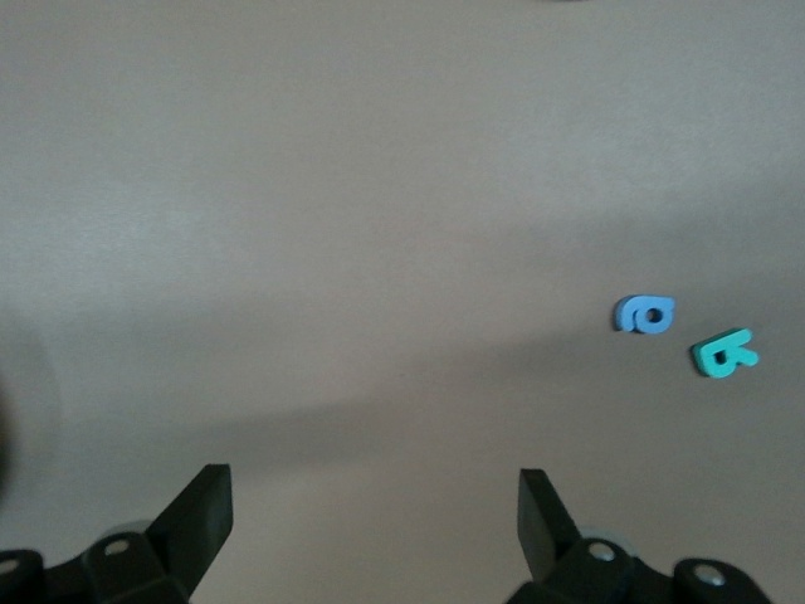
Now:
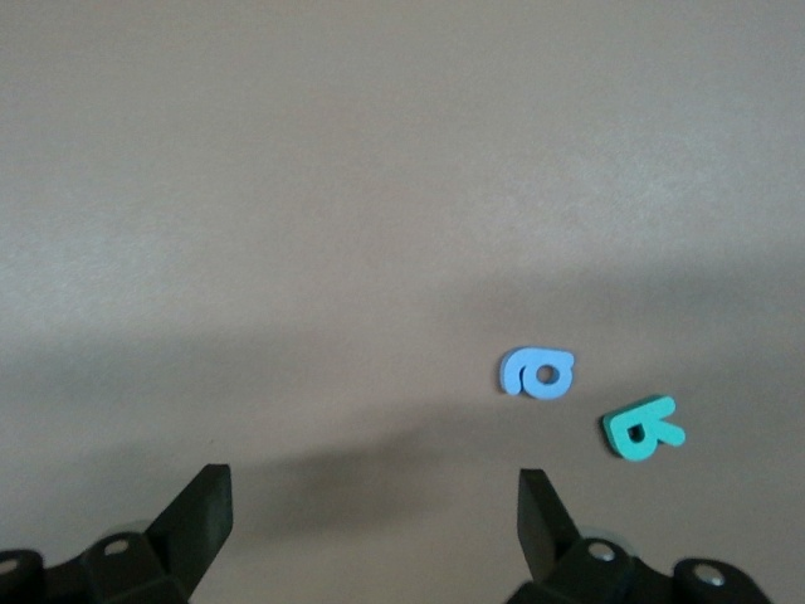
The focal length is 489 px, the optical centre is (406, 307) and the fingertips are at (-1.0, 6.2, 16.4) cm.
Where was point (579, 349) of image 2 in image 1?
[678, 295]
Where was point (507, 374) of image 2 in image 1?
[623, 317]
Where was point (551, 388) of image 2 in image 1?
[656, 325]
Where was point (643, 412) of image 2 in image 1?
[725, 341]
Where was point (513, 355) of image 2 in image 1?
[628, 302]
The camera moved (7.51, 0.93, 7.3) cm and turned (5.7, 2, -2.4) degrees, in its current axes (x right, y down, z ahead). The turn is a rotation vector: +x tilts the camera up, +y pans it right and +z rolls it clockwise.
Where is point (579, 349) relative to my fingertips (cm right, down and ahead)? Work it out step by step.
Same point in image 1: (678, 295)
Lens distortion: small
Without the rotation = (678, 295) rotated by (-5.7, -2, 2.4) degrees = (656, 354)
Disparity in x = 656 - 579 = 77 px
Pixels from centre = 656 - 406 = 250 px
Depth = (focal length · move right - pixels from centre · move ahead) / disparity = (489 · 7.51 - 250 · 7.3) / 77 = (3672.39 - 1825) / 77 = 1847.39 / 77 = 24.0 cm
Right of the camera = (x - centre x) · depth / focal length = (579 - 406) · 24.0 / 489 = 8.5 cm
Down from the camera = (y - centre y) · depth / focal length = (349 - 307) · 24.0 / 489 = 2.1 cm
Offset = (right, down, depth) - fingertips = (8.5, 2.1, 24.0) - (-1.0, 6.2, 16.4) = (9.5, -4.1, 7.6) cm
Would closing now pinch that exact spot? no
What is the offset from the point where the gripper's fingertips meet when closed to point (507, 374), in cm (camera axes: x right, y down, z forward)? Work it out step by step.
Same point in image 1: (623, 317)
Lens distortion: small
Without the rotation = (623, 317) rotated by (-5.7, -2, 2.4) degrees = (603, 374)
Disparity in x = 603 - 507 = 96 px
Pixels from centre = 603 - 406 = 197 px
Depth = (focal length · move right - pixels from centre · move ahead) / disparity = (489 · 7.51 - 197 · 7.3) / 96 = (3672.39 - 1438.1) / 96 = 2234.29 / 96 = 23.3 cm
Right of the camera = (x - centre x) · depth / focal length = (507 - 406) · 23.3 / 489 = 4.8 cm
Down from the camera = (y - centre y) · depth / focal length = (374 - 307) · 23.3 / 489 = 3.2 cm
Offset = (right, down, depth) - fingertips = (4.8, 3.2, 23.3) - (-1.0, 6.2, 16.4) = (5.8, -3.0, 6.9) cm
Would closing now pinch that exact spot? no
